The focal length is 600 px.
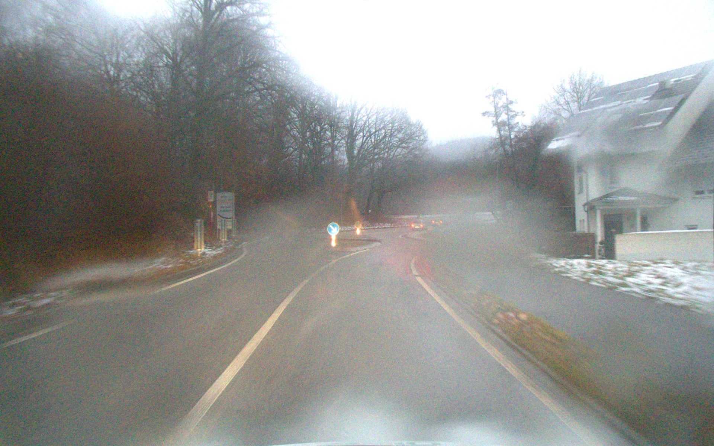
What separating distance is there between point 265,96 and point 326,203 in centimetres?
1159

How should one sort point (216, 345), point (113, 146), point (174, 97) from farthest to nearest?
point (174, 97), point (113, 146), point (216, 345)

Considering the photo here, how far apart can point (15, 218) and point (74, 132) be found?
8.68 feet

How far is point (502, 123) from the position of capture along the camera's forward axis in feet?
186

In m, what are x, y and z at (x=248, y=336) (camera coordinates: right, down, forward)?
(-1.51, 1.48, 7.98)

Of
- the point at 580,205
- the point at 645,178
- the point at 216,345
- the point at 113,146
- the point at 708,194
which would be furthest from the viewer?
the point at 580,205

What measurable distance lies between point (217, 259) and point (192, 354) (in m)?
13.7

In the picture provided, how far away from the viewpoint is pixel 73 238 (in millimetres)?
14491

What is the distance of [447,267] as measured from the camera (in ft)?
57.6

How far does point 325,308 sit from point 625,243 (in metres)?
15.7

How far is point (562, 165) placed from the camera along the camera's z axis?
59.6 m

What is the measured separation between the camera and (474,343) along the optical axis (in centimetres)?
757

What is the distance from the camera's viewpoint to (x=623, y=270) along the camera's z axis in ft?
49.6

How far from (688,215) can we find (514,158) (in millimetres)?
26007

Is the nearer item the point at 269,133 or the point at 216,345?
the point at 216,345

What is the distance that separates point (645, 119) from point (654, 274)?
2364cm

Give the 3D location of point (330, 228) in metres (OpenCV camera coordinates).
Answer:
(-1.62, 0.42, 30.20)

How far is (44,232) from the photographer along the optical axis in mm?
14185

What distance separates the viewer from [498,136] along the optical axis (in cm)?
5987

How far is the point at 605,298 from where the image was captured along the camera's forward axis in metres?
10.8

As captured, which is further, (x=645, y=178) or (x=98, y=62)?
(x=645, y=178)

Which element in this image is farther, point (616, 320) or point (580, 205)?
point (580, 205)

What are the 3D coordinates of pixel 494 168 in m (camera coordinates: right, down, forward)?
(13.07, -4.82, 59.84)
